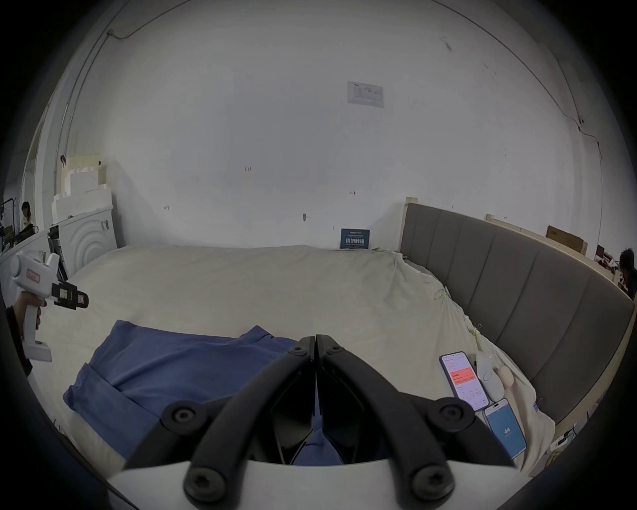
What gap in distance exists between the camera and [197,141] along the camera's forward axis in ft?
2.873

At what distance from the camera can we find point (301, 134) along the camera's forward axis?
91.3 centimetres

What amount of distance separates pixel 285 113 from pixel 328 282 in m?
0.951

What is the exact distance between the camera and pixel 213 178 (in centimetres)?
96.8

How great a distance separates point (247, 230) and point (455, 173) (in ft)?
4.682

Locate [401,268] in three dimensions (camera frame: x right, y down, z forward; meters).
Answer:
(0.365, 0.056, 0.784)

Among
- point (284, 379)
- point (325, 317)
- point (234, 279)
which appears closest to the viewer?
point (284, 379)

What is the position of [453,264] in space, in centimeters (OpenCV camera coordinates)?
(48.0, 3.3, 56.5)

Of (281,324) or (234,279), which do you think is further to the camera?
(234,279)

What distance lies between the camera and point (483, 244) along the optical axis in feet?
1.391

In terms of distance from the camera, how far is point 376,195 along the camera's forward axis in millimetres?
1045

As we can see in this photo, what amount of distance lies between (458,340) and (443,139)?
3.973ft

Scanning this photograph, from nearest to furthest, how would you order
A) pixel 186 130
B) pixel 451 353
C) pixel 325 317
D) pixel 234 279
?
pixel 451 353
pixel 325 317
pixel 234 279
pixel 186 130

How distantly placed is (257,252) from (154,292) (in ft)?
1.834

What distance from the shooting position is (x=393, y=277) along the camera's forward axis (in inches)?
28.07

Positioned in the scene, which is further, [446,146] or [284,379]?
[446,146]

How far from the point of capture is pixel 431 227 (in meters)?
0.724

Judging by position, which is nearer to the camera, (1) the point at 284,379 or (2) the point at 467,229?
(1) the point at 284,379

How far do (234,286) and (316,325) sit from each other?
0.338 metres

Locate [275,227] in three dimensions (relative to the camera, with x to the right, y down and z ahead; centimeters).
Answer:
(-25.6, -16.7, 108.9)

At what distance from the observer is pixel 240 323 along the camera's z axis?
451 millimetres

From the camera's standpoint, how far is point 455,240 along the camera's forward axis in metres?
0.565

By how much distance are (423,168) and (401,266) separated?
685 millimetres
